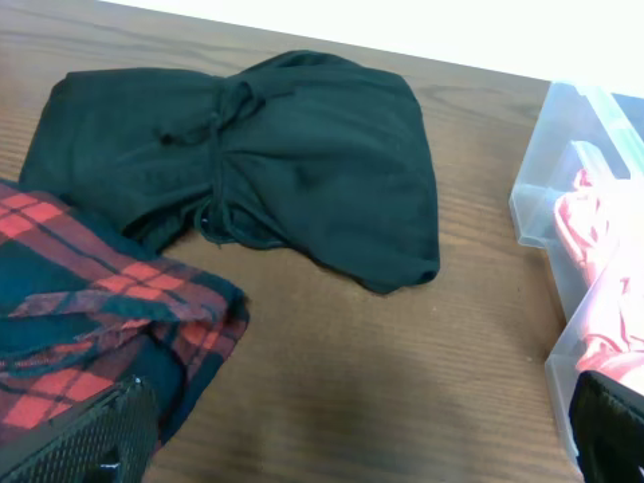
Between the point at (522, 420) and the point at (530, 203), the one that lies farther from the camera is the point at (530, 203).
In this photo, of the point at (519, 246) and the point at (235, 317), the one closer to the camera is the point at (235, 317).
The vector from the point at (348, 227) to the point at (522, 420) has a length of 14.8 cm.
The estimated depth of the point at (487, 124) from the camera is 46.1 cm.
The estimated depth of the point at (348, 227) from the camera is 26.8 cm.
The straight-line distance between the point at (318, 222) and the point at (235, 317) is 7.4 cm.
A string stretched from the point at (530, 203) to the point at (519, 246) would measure 3.6 cm.
